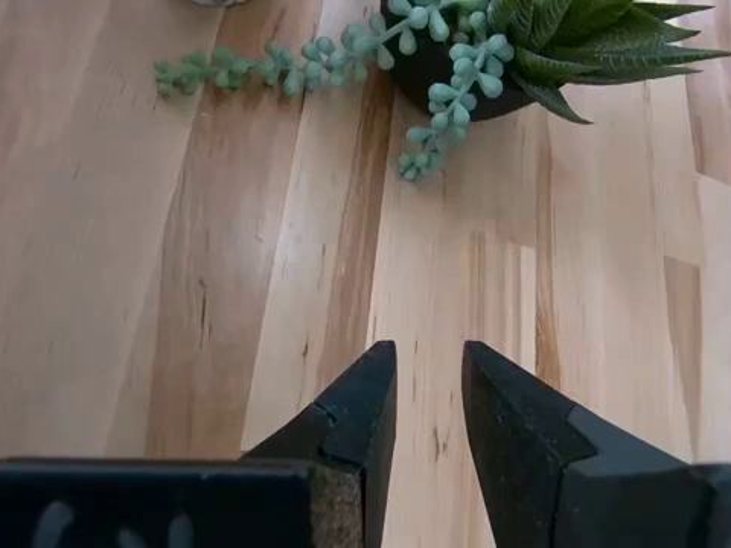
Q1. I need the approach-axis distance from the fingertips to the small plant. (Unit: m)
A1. 0.113

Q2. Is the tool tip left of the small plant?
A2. Yes

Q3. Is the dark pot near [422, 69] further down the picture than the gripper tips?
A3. No

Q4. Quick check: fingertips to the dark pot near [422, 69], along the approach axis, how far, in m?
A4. 0.138

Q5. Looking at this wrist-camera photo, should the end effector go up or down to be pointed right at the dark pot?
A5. up

